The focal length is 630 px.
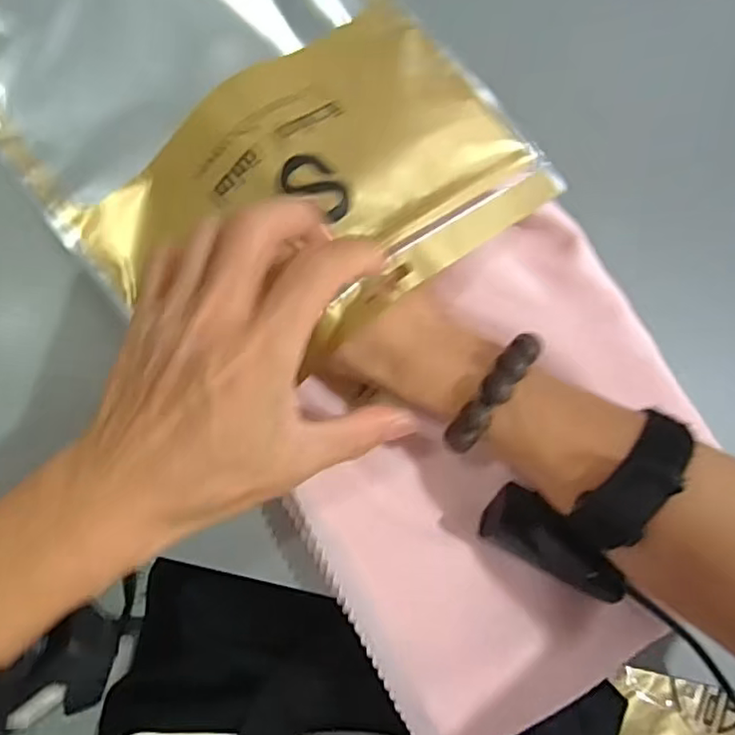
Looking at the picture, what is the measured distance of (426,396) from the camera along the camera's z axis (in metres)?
0.299

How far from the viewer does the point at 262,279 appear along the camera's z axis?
0.244 metres

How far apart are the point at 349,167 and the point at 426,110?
2.35 inches

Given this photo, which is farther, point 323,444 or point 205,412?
point 323,444

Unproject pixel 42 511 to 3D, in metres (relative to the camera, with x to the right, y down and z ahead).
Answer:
(-0.126, 0.055, 0.232)

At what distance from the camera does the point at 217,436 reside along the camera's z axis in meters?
0.236

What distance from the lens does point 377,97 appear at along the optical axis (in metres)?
0.339

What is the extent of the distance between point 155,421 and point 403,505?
15.4 cm

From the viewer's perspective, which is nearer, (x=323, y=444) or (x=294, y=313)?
(x=294, y=313)

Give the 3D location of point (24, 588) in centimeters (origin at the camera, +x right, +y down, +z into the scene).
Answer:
(-12.7, 8.1, 22.3)

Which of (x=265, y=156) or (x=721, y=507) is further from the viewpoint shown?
(x=265, y=156)

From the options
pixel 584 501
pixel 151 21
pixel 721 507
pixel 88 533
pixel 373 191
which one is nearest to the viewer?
pixel 88 533

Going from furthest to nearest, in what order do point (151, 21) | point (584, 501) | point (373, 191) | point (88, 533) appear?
1. point (151, 21)
2. point (373, 191)
3. point (584, 501)
4. point (88, 533)

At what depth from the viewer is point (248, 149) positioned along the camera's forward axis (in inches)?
12.74

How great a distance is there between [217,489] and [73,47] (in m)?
0.285

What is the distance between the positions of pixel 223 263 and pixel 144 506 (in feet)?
0.322

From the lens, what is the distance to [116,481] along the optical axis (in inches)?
9.27

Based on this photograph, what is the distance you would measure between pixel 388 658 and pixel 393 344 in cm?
15.9

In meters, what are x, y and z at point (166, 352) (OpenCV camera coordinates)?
(-0.079, -0.006, 0.239)

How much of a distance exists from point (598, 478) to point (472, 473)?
0.102m

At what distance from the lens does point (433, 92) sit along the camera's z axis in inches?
13.71

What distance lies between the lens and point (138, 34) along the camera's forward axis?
0.352 m

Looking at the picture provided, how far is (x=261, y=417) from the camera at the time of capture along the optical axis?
0.794 ft
